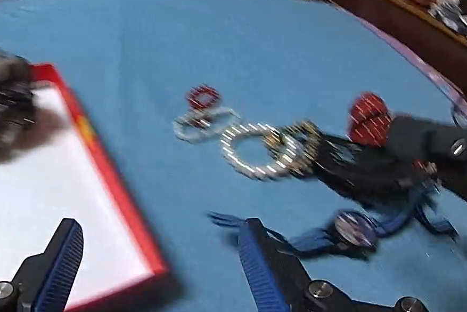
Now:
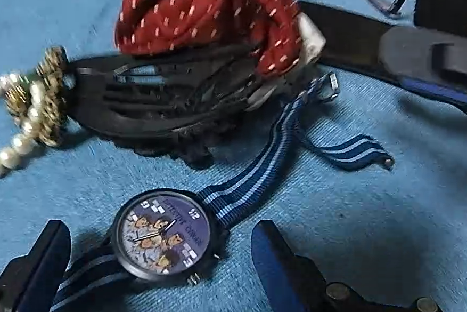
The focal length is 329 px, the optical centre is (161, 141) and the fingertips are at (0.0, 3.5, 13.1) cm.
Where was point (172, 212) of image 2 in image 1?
[359, 222]
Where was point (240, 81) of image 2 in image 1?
[398, 173]
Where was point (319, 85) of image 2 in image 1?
[429, 188]
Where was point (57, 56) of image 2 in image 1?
[314, 128]
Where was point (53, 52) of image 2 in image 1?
[310, 124]
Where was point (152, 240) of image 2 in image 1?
[350, 231]
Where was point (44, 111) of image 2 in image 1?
[302, 155]
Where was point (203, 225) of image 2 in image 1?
[372, 233]
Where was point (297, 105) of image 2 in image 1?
[418, 193]
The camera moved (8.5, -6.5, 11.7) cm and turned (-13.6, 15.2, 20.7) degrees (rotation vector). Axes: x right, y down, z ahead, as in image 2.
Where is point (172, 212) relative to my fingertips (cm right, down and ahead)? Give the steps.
Match in image 1: (359, 222)
Lens distortion: large, but it has little effect on this depth
Corrected for the turn = (359, 222) rotated by (13.6, -15.2, -20.7) degrees = (255, 88)
Parallax in y = 88 - 212 = -124 px
Pixels from centre = 88 - 141 = -53 px
Depth = (focal length * move down - pixels from centre * move ahead) / parallax = (329 * (-6.5) - (-53) * 11.7) / (-124) = (-2138.5 - (-620.1)) / (-124) = -1518.4 / (-124) = 12.2 cm
Right of the camera = (x - centre x) * depth / focal length = (172 - 161) * 12.2 / 329 = 0.4 cm
Down from the camera = (y - centre y) * depth / focal length = (212 - 141) * 12.2 / 329 = 2.6 cm
Offset = (right, down, depth) - fingertips = (0.4, 2.6, 12.2) - (0.0, 3.5, 13.1) = (0.4, -0.9, -0.9) cm
If I closed now, would that point be between the fingertips? yes
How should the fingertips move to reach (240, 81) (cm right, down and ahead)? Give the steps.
Match in image 1: (398, 173)
Lens distortion: too large to triangulate
Depth by eye ~ 13.5 cm
Right of the camera = (x - centre x) * depth / focal length = (240 - 161) * 13.5 / 329 = 3.2 cm
Down from the camera = (y - centre y) * depth / focal length = (81 - 141) * 13.5 / 329 = -2.5 cm
Offset = (right, down, depth) - fingertips = (3.2, -2.5, 13.5) - (0.0, 3.5, 13.1) = (3.2, -6.0, 0.4) cm
If I closed now, would that point be between the fingertips? no
